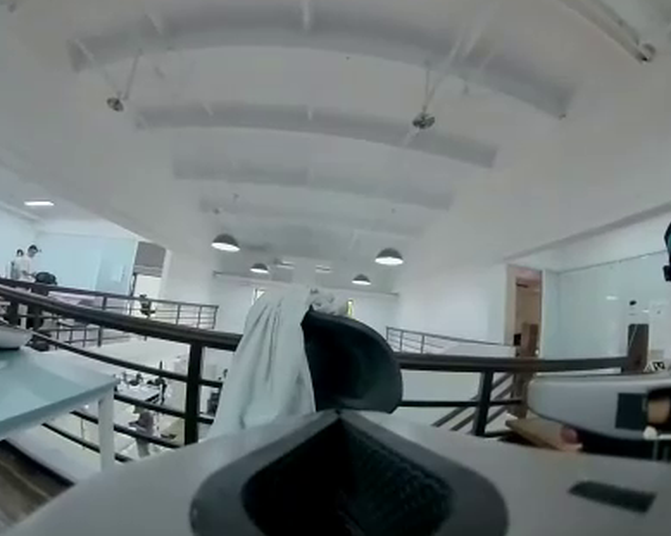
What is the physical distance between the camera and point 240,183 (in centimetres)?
571.0

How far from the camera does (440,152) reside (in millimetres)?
4261

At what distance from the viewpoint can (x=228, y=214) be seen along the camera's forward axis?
6.997m

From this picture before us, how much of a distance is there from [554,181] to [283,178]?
5.032 meters

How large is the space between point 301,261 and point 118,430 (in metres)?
7.951

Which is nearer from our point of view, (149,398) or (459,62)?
(459,62)

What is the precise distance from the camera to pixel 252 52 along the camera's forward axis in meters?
2.742

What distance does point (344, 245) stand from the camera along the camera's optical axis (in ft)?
27.408

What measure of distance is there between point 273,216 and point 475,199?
492.2 centimetres

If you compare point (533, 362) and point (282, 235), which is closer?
point (533, 362)

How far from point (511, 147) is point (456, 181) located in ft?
4.675

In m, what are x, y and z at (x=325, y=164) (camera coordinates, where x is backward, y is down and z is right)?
(-5.175, -2.142, -0.216)

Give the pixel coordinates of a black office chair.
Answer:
[354, 361]

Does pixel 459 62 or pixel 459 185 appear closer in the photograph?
pixel 459 62

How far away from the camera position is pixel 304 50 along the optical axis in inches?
101.80

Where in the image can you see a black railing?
(114, 328)

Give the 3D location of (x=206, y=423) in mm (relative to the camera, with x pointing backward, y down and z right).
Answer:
(-1234, 865, -729)

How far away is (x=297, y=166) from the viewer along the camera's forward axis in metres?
5.301

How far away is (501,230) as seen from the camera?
13.498ft
